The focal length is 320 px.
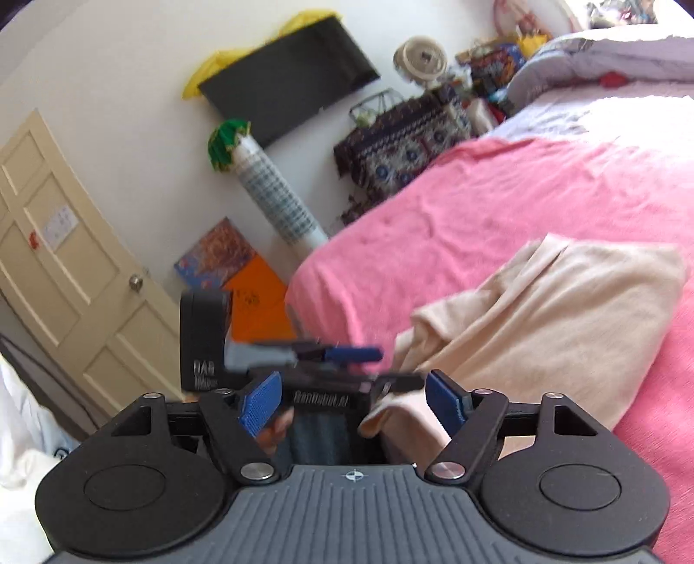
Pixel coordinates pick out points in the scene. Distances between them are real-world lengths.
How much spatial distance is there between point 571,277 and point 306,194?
5.308 ft

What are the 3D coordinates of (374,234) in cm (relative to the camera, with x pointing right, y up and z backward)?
(4.0, 12.8, -62.6)

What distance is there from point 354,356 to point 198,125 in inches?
61.04

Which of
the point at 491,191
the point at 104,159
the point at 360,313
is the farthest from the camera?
the point at 104,159

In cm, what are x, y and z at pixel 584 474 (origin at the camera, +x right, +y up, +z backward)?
(4.7, -3.6, -4.6)

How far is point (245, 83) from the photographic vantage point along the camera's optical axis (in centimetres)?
129.5

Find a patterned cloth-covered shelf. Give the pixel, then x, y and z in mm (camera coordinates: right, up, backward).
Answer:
[404, 138], at (261, 849, -1552)

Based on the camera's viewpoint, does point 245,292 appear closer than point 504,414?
No

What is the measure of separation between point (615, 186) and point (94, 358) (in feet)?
6.563

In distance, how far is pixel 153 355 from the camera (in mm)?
1410

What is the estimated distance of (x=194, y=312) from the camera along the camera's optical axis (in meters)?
0.197

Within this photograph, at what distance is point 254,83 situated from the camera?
1.311 meters

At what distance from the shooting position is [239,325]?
157.2 cm

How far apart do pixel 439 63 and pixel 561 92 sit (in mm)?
810

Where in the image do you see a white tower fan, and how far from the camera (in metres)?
(277, 195), 1.385 metres

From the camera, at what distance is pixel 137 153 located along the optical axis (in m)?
1.221

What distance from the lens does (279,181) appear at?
1.382m

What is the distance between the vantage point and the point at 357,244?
62.6cm

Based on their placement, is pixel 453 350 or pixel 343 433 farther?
pixel 343 433

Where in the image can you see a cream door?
(73, 269)
